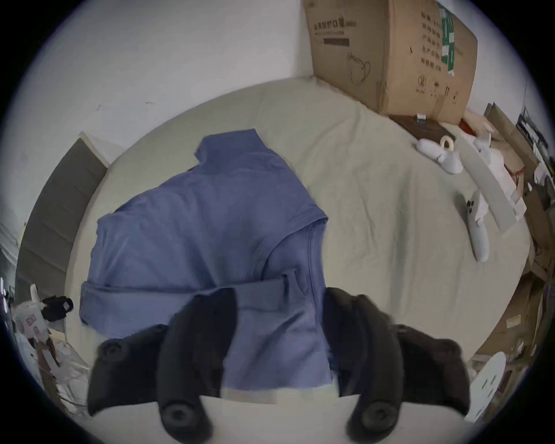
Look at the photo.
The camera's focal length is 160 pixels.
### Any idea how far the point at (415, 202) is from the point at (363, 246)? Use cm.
Best guess: 13.6 cm.

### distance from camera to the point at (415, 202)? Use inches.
Around 8.4 in.

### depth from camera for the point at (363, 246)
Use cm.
It's 19.9 cm away.

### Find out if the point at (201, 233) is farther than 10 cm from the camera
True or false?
True.

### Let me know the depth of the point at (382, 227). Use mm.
It's about 205 mm away.

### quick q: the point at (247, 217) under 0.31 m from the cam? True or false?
True.

